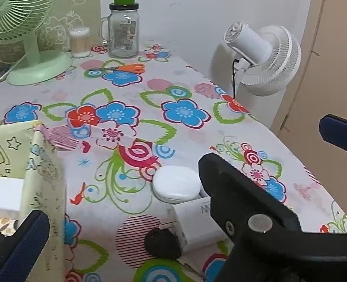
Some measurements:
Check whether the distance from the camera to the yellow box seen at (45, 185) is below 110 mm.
No.

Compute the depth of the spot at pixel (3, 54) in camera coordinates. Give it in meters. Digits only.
0.462

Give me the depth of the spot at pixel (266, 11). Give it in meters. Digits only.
0.825

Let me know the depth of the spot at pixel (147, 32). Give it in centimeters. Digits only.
67.0

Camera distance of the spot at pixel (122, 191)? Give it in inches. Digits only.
9.8

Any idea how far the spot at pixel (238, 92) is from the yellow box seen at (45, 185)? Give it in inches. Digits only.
42.6

